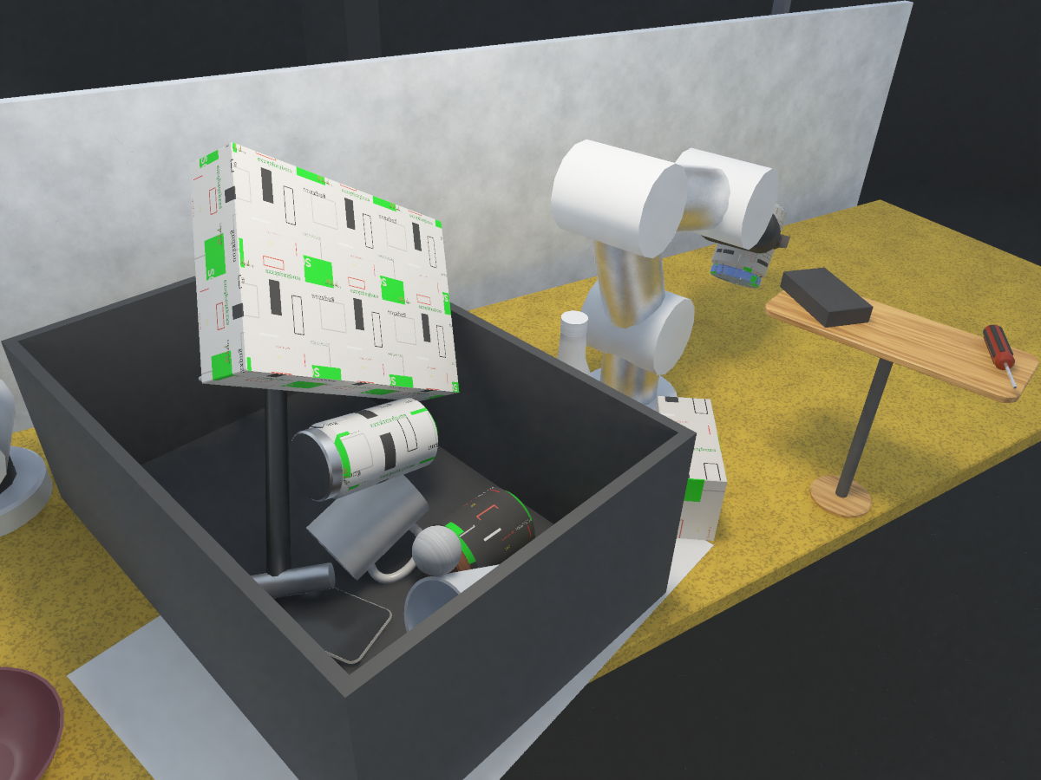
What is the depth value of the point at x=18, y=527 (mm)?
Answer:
944
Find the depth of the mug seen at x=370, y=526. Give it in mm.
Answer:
850
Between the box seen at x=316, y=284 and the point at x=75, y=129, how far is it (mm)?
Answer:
488
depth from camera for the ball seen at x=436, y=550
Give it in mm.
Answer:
695
